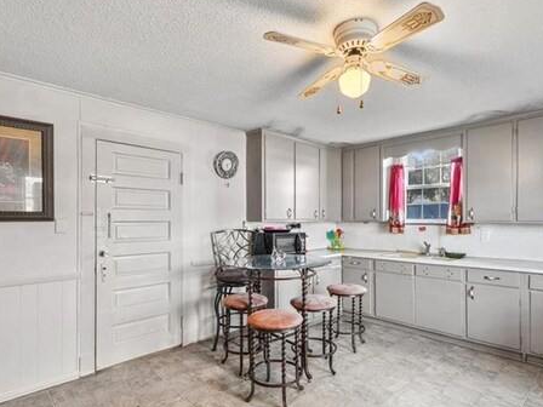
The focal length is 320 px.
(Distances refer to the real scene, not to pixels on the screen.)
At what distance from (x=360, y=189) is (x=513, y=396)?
2982mm

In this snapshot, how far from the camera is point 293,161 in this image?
440 centimetres

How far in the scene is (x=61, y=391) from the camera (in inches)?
102

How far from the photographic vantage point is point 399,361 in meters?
2.99

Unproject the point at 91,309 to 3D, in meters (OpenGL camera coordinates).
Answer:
(-1.62, -0.97, -2.96)

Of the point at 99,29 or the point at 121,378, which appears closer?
the point at 99,29

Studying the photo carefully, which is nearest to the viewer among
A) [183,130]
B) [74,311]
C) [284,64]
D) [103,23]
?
[103,23]

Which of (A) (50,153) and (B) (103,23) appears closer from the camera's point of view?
(B) (103,23)

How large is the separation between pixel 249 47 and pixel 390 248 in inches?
137

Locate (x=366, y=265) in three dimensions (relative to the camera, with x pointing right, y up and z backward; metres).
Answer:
(1.28, -0.84, -4.21)

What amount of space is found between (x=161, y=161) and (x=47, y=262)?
1.37 m

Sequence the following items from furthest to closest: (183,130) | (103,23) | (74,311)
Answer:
1. (183,130)
2. (74,311)
3. (103,23)

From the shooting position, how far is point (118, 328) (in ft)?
10.1

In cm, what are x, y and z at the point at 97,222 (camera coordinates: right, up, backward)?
(-158, -18, -304)

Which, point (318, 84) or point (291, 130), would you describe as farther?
point (291, 130)

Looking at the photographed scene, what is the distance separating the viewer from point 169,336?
3.40 metres

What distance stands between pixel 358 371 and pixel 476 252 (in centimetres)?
216

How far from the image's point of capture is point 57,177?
112 inches

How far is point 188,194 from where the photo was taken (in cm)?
365

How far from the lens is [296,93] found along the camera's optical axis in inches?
116

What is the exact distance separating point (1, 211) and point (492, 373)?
428 centimetres

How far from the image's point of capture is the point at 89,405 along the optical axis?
2.39 meters

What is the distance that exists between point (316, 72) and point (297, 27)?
59cm
